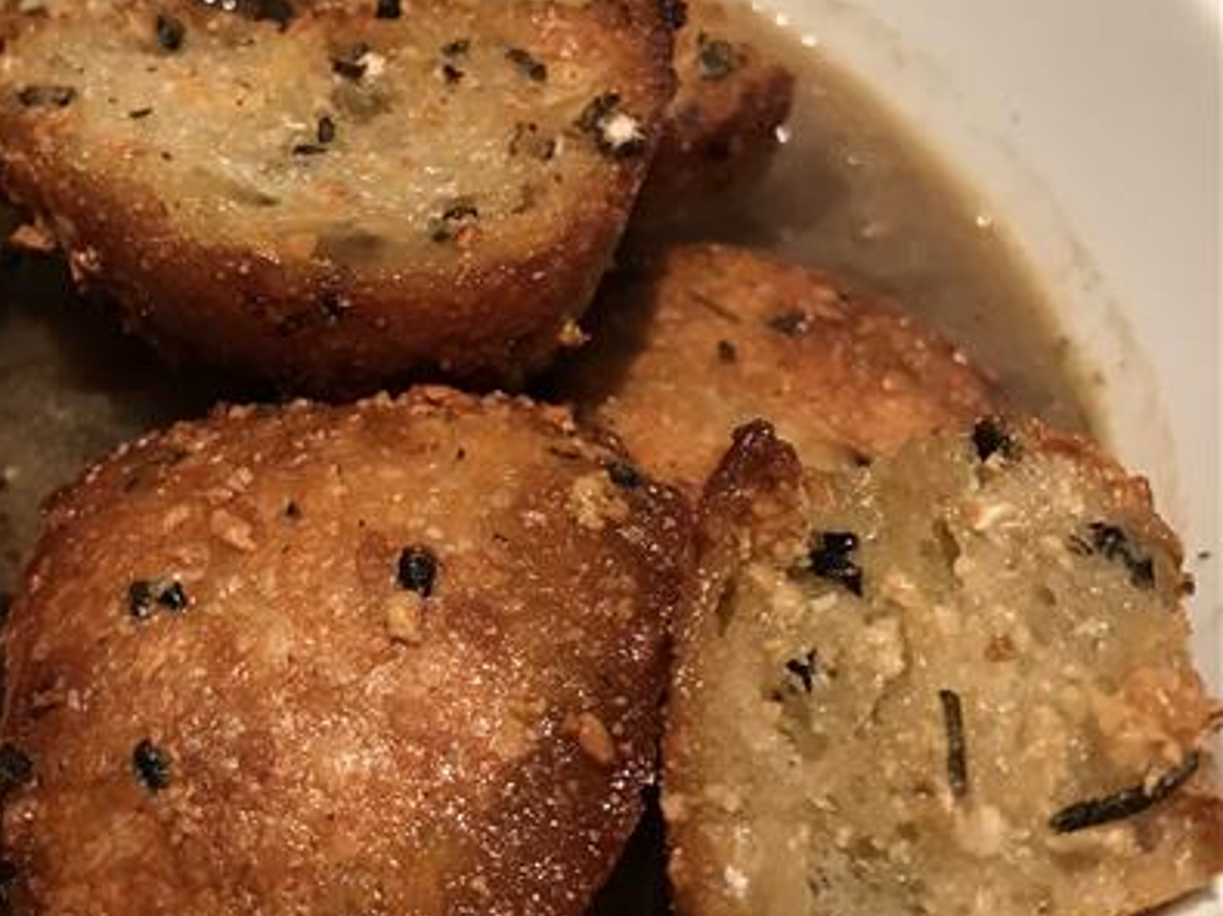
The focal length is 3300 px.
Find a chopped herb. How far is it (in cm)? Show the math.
Location: (1122, 799)
Endpoints: (1051, 827), (1196, 769)
Span in the image = √((1196 − 1051)² + (827 − 769)²) = 156 px
Physical span ≈ 1.2 cm
Depth = focal length × physical span / span in the image = 3300 × 1.2 / 156 = 25.4 cm
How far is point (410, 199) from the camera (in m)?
0.291
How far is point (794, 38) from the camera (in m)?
0.363
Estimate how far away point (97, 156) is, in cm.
29.1
